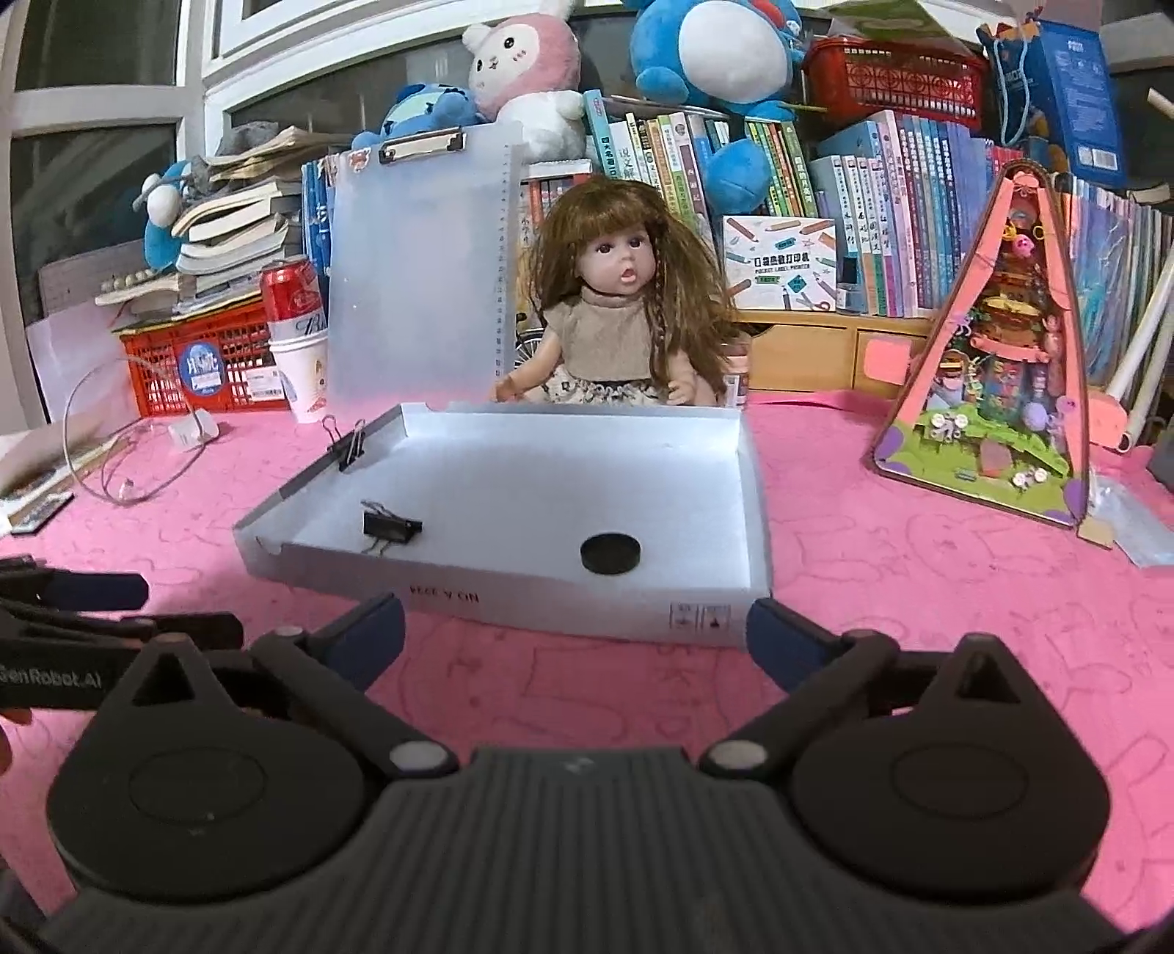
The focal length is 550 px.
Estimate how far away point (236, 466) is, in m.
0.47
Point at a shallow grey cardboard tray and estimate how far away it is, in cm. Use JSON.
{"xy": [514, 602], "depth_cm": 25.1}
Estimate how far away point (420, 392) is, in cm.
54.2
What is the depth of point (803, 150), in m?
0.50
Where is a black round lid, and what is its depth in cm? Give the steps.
Position in the image: (610, 552)
Edge pixels: (580, 554), (640, 554)
Size in pixels = 640 - 580 = 60 px
True size ≈ 3.4 cm
Distance = focal length · true size / size in pixels = 550 · 3.4 / 60 = 31.2 cm
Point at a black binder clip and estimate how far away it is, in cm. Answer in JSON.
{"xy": [391, 527], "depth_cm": 32.6}
